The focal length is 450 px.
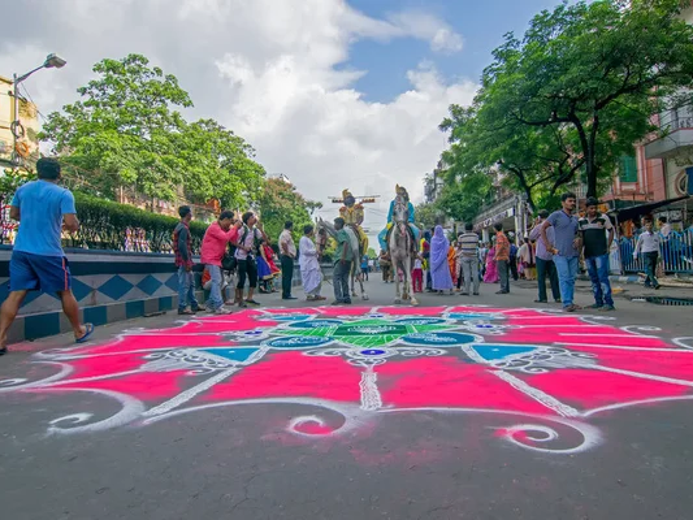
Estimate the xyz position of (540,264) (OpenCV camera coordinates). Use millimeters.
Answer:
(3663, 86, 8456)

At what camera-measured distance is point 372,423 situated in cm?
216

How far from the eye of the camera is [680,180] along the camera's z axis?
1941cm

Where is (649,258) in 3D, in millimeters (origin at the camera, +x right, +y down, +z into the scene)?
(7463, -47, 10918)

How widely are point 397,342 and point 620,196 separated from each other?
2572 centimetres

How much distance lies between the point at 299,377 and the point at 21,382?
1.93 m

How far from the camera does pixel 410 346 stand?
4082 millimetres

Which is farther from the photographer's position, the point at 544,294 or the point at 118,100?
the point at 118,100

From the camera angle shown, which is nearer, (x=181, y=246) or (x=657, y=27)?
(x=181, y=246)

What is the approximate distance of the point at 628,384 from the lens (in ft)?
8.92

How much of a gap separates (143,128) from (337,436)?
27546 millimetres

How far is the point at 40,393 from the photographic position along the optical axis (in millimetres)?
2929

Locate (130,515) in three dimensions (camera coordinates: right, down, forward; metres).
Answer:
(-0.68, 0.81, 1.46)

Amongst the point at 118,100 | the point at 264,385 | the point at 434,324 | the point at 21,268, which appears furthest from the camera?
the point at 118,100

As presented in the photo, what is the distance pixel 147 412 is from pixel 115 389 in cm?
65

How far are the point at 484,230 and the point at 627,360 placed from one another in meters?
37.7

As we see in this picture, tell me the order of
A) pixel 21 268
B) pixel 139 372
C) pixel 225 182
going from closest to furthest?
pixel 139 372
pixel 21 268
pixel 225 182

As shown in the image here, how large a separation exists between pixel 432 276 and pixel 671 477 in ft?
32.5

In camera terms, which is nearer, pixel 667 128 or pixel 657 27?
pixel 657 27

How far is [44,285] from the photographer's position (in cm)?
433

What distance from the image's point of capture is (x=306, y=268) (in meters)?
10.6

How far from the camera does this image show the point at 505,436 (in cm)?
196

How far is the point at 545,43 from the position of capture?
14.0 metres
